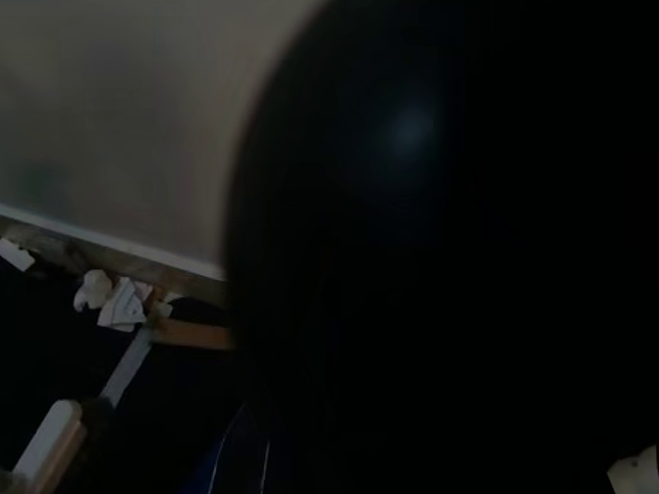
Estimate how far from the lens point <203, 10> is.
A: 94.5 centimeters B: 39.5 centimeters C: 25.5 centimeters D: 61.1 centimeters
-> B
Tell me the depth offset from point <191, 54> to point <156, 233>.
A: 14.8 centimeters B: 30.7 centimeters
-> B
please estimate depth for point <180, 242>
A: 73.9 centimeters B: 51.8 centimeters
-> A
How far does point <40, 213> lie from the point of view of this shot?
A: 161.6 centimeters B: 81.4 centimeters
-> B
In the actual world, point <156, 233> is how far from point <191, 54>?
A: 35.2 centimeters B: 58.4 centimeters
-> A
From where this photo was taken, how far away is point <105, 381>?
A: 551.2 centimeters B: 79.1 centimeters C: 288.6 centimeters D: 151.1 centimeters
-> B
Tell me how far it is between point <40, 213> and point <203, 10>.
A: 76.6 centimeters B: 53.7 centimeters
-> B
